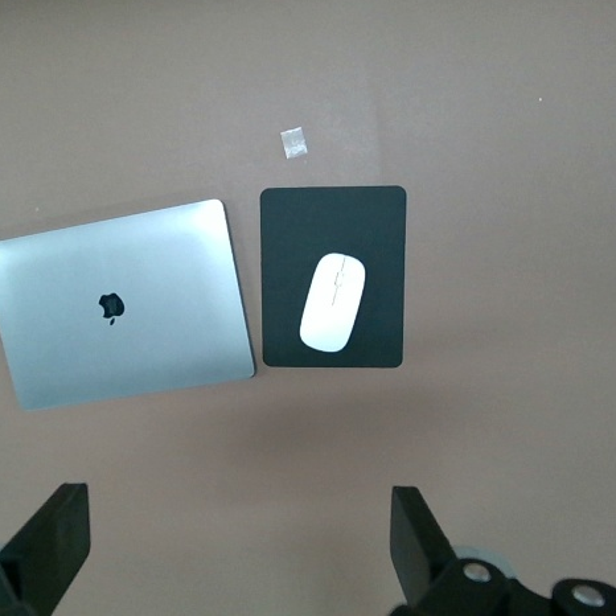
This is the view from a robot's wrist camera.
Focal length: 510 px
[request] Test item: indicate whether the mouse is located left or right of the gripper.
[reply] Right.
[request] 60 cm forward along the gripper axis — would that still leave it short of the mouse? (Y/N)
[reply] N.
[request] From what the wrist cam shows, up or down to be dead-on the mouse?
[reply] Up.
